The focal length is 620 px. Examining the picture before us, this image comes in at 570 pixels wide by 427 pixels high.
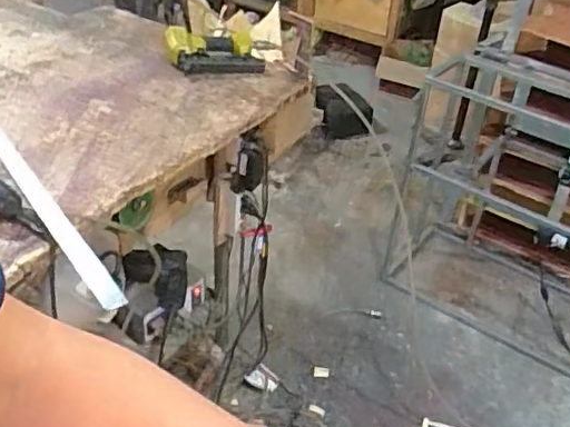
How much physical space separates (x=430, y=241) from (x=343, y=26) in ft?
3.80

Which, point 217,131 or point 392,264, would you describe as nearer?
point 217,131

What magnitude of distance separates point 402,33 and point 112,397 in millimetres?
2405

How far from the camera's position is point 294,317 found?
5.797ft

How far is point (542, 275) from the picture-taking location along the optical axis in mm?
1873

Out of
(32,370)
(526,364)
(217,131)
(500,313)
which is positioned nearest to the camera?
(32,370)

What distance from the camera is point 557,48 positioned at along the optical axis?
159.7 cm

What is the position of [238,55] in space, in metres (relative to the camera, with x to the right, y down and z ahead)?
(-0.100, -0.346, 1.370)

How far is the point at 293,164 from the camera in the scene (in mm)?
2313

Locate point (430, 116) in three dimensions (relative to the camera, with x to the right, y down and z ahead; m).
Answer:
(0.541, -0.362, 2.299)

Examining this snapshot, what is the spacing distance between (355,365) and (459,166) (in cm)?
66.0

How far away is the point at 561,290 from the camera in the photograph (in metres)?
1.83

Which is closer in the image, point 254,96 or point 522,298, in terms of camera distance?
point 254,96

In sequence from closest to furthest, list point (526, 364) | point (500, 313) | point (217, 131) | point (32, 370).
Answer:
point (32, 370) < point (217, 131) < point (526, 364) < point (500, 313)

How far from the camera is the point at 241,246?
141.6cm

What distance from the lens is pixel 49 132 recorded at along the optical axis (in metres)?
1.11

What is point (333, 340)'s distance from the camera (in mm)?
1720

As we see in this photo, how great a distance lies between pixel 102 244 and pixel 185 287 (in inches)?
16.34

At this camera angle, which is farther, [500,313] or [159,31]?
[500,313]

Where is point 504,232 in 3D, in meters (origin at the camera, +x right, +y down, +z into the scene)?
(0.693, 0.061, 1.933)

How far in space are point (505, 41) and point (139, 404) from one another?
1578 mm

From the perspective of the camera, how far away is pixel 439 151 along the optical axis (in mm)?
2324

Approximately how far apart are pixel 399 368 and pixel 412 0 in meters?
1.51
